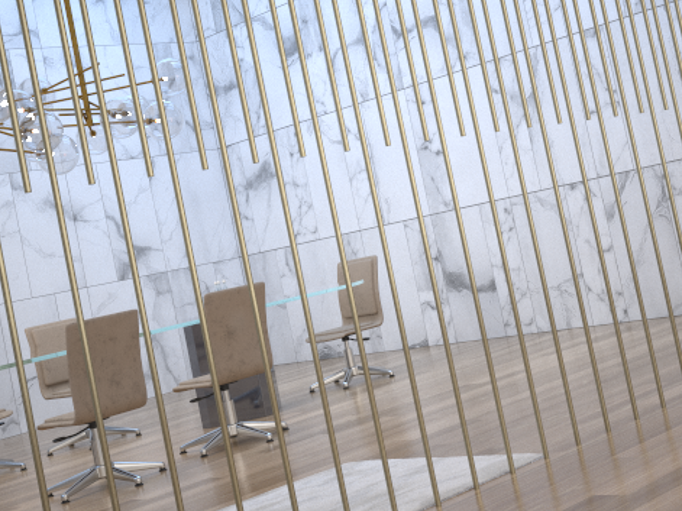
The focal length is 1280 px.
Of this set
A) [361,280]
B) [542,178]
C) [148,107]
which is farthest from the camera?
[542,178]

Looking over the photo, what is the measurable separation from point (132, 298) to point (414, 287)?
3.03m

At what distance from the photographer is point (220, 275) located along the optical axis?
14.4 meters

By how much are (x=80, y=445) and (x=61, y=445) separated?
28 centimetres

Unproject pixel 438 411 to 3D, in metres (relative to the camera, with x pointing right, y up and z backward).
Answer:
(0.60, -0.95, -7.93)

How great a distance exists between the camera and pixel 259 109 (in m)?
13.9

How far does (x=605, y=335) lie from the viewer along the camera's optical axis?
33.6 feet

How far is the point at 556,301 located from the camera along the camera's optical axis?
37.5 feet

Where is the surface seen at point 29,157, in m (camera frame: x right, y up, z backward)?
(-2.17, 0.69, -9.01)

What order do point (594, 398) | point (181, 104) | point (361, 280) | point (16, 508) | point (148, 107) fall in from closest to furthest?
point (594, 398)
point (16, 508)
point (148, 107)
point (361, 280)
point (181, 104)

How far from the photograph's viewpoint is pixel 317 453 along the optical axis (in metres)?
7.29

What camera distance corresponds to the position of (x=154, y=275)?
1376 centimetres

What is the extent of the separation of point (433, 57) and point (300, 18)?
189 cm

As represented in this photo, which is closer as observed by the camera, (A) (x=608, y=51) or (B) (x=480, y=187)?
(A) (x=608, y=51)

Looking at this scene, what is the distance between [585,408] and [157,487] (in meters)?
2.42

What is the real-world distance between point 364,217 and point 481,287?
5.28 feet

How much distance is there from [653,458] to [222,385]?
3.74 metres

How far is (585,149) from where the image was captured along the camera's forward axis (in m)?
10.9

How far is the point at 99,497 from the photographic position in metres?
7.43

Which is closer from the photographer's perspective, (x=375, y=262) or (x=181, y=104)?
(x=375, y=262)

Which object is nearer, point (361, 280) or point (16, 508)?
point (16, 508)

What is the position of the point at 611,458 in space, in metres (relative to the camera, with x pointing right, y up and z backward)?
(1.14, -0.85, -5.43)

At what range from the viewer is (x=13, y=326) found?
4.07 m
